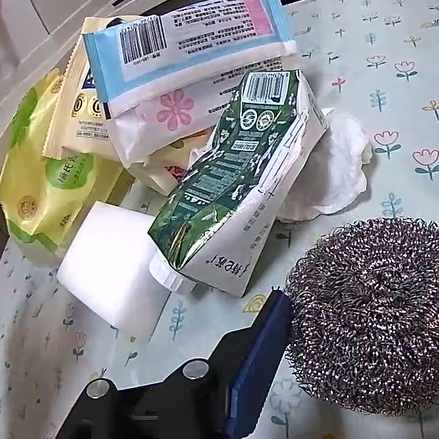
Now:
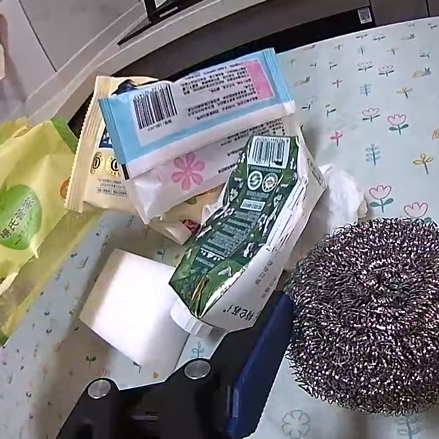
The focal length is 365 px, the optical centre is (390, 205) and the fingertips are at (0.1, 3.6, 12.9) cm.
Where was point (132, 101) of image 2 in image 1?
[118, 34]
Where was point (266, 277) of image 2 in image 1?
[256, 224]
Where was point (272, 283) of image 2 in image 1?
[263, 231]
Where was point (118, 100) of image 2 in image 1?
[103, 34]
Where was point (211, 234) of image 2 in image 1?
[197, 178]
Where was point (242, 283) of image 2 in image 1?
[229, 229]
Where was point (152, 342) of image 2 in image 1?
[130, 302]
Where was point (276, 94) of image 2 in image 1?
[276, 32]
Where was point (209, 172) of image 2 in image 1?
[198, 111]
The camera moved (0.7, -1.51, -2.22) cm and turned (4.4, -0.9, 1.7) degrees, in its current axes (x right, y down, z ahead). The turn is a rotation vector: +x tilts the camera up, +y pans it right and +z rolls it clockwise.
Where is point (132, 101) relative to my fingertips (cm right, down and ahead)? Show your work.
Match in image 1: (118, 34)
Lens distortion: too large to triangulate
Depth ≈ 17.3 cm
Right of the camera ≈ -15.6 cm
Down from the camera ≈ -6.3 cm
Offset = (right, down, depth) − fingertips = (-15.6, -6.3, 17.3) − (0.1, 3.6, 12.9) = (-15.7, -9.9, 4.4) cm
If I closed now, would that point be between the fingertips? no
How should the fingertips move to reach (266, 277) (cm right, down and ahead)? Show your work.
Match in image 1: (256, 224)
Lens distortion: too large to triangulate
Depth ≈ 18.0 cm
Right of the camera ≈ -6.5 cm
Down from the camera ≈ 3.8 cm
Offset = (right, down, depth) − fingertips = (-6.5, 3.8, 18.0) − (0.1, 3.6, 12.9) = (-6.6, 0.2, 5.1) cm
If I closed now, would that point be between the fingertips? no
